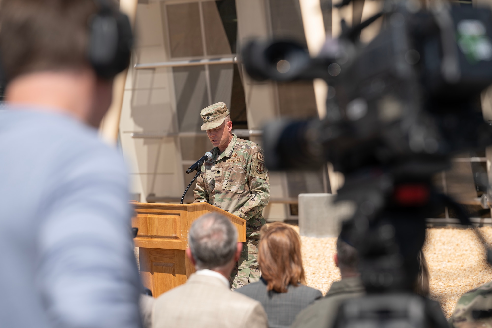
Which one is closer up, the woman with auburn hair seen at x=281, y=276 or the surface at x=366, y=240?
surface at x=366, y=240

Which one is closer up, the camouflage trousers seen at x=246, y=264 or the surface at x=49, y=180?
surface at x=49, y=180

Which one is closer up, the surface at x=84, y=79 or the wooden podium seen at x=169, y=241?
surface at x=84, y=79

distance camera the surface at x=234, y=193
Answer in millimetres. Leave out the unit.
4996

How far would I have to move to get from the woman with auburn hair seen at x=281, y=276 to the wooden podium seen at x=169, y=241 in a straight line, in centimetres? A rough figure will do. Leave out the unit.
107

